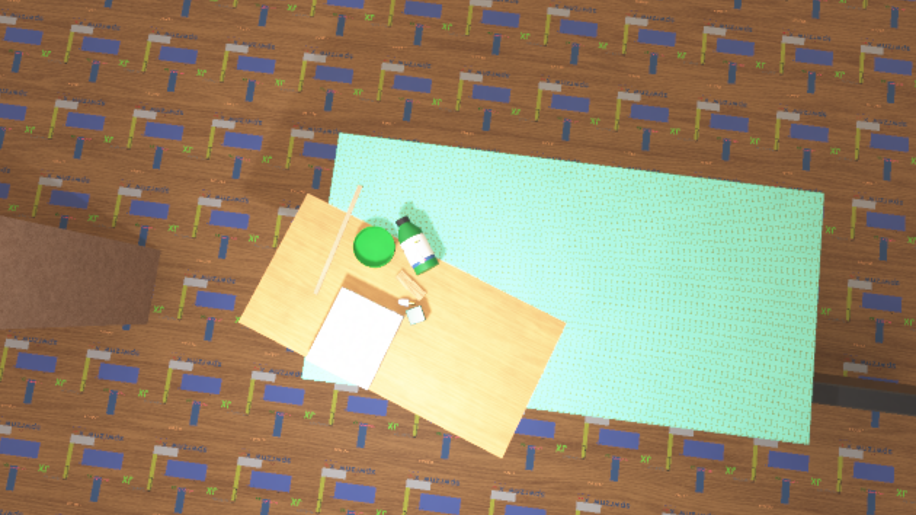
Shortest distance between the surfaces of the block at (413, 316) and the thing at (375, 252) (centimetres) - 10.6 centimeters
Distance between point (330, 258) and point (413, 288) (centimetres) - 18.9 centimeters
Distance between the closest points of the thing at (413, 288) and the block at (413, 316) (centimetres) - 1.0 centimeters
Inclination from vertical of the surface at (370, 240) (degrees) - 89°
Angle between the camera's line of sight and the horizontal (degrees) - 84°
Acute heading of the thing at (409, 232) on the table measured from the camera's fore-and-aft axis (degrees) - 32°
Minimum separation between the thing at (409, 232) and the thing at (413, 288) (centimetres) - 1.7 centimeters
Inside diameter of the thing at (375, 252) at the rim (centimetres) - 8.6 centimeters
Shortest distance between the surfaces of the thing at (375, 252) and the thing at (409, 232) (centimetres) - 0.9 centimeters
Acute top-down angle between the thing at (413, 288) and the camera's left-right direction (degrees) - 43°
